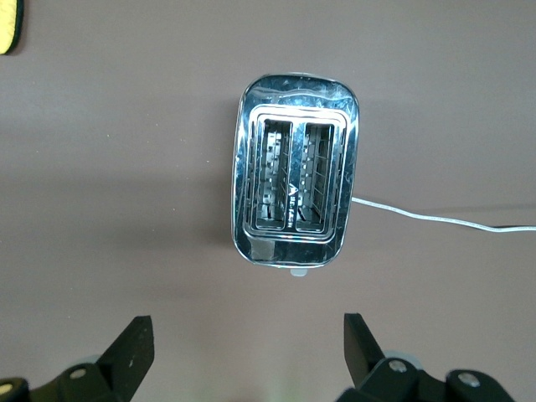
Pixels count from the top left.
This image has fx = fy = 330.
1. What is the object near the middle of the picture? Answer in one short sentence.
It is a shiny metal toaster seen from above.
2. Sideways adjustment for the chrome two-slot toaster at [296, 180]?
4.7 cm right
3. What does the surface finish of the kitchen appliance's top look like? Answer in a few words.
Shiny, mirror-like chrome
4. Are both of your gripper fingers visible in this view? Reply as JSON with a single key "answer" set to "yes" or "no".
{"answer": "yes"}
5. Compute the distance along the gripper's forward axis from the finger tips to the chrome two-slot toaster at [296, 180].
~26.0 cm
